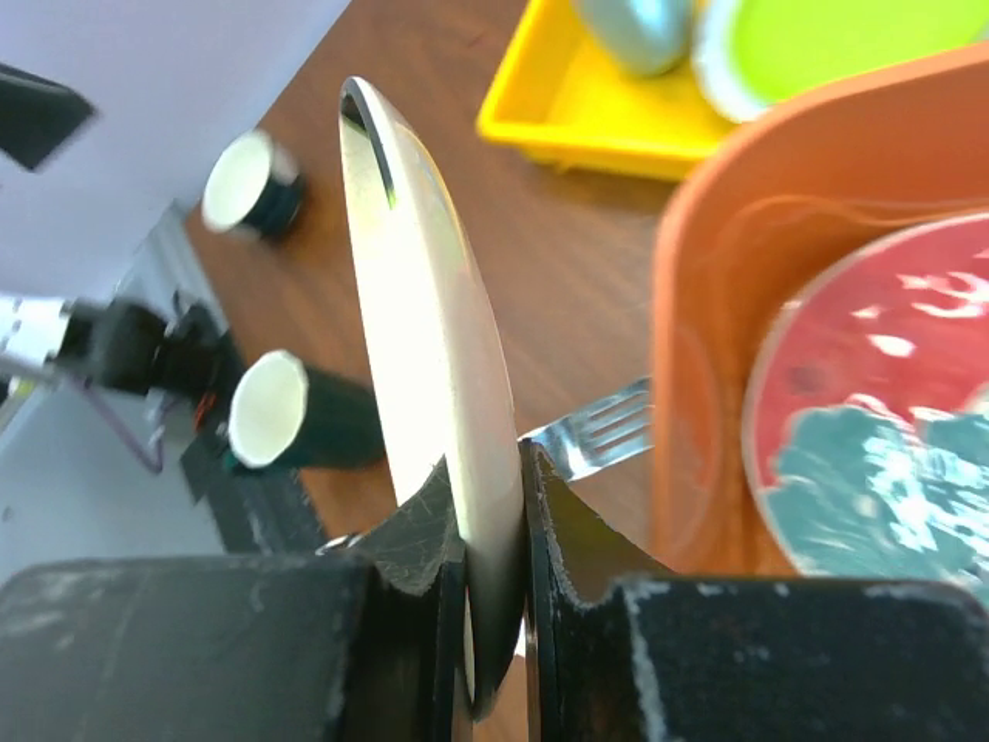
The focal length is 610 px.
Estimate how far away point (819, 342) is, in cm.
31.2
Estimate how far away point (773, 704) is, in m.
0.03
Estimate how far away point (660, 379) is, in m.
0.24
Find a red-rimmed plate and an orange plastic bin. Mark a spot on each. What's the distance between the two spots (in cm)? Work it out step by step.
Red-rimmed plate: at (867, 424), depth: about 29.8 cm
Orange plastic bin: at (876, 153), depth: about 25.5 cm
Difference in the image plane: about 12.0 cm
Depth difference = 29.8 - 25.5 = 4.3 cm
Straight-line distance = sqrt(difference in the image plane^2 + depth difference^2) = sqrt(12.0^2 + 4.3^2) = 12.7 cm
